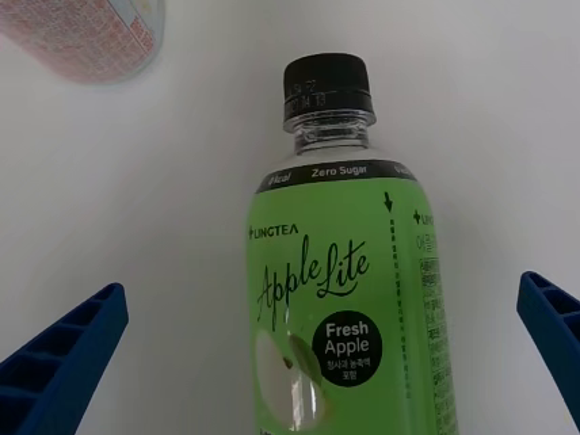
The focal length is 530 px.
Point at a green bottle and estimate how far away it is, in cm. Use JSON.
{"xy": [355, 411], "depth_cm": 14.1}
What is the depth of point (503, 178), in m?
0.221
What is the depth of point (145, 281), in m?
0.204
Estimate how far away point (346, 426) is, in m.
0.141
